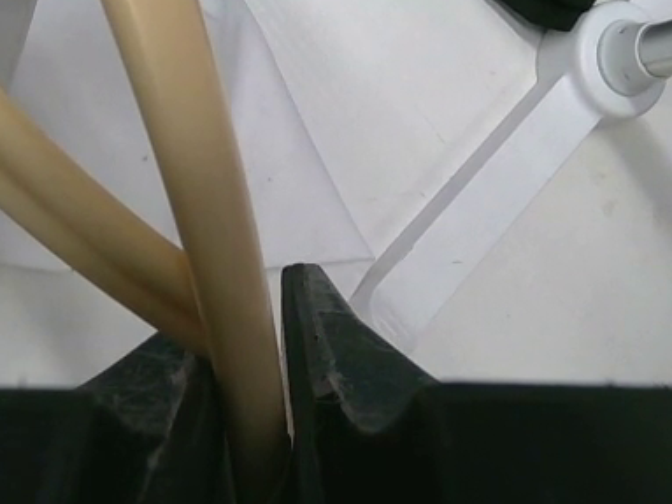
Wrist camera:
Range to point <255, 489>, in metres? Roughly 0.095 m
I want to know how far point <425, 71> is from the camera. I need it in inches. Roughly 12.5 in
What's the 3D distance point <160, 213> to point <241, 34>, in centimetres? Roughly 8.3 cm
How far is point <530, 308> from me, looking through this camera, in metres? Roughly 0.340 m
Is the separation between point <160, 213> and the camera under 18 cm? No
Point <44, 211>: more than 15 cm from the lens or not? No
